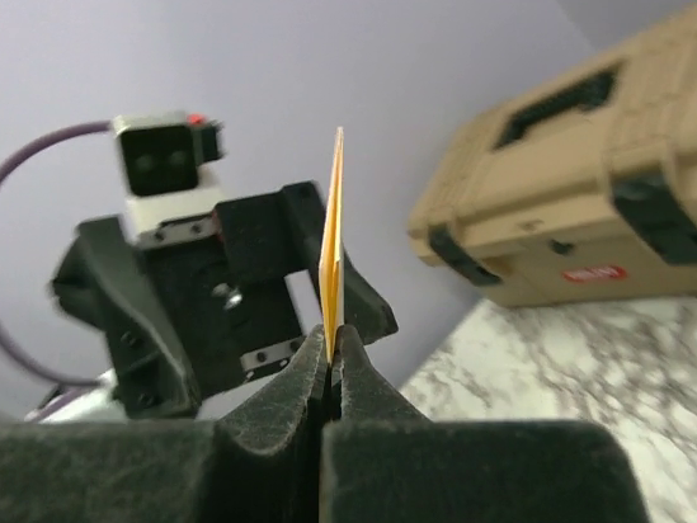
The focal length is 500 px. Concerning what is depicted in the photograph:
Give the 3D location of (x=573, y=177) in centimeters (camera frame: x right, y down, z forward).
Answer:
(21.3, -8.0, 46.7)

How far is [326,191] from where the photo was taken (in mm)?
779

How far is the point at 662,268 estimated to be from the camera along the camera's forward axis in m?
0.50

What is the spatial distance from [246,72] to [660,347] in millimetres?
630

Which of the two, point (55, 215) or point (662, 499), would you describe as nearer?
point (662, 499)

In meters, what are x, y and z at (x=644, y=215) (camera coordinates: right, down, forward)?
(0.252, -0.039, 0.416)

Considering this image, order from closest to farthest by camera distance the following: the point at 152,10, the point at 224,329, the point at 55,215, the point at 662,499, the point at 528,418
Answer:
1. the point at 224,329
2. the point at 662,499
3. the point at 528,418
4. the point at 152,10
5. the point at 55,215

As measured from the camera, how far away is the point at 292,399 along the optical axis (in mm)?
89

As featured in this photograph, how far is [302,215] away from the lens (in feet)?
0.93

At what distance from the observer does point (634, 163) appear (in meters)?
0.41

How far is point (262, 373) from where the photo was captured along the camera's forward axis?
27.4cm

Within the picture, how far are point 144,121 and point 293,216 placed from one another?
0.317ft

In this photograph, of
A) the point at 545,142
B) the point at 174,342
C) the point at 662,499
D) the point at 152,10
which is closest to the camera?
the point at 174,342

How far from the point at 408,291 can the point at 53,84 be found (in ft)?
1.98

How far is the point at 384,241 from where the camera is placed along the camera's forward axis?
2.692 feet

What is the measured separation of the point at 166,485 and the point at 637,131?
0.48 meters

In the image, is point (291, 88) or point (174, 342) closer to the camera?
point (174, 342)

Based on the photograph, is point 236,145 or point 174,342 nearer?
point 174,342

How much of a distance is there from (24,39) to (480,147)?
0.61 meters

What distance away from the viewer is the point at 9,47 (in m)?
0.65

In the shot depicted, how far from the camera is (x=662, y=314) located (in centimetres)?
54.8

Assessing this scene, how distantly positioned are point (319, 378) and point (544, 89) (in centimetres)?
61.7

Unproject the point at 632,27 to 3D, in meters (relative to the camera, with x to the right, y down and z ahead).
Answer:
(0.392, -0.323, 0.676)
